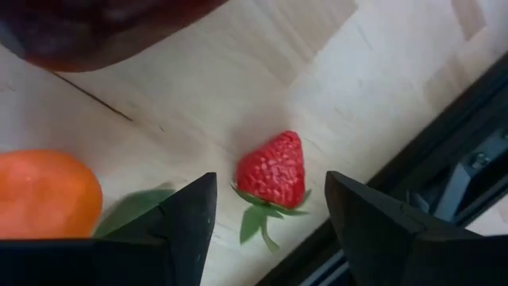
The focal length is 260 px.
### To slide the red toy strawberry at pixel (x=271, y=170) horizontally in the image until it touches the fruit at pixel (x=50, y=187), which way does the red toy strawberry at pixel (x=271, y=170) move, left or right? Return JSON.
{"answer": "left"}

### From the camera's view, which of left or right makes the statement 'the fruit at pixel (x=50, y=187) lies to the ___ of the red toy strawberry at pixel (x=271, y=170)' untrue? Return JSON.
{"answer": "right"}

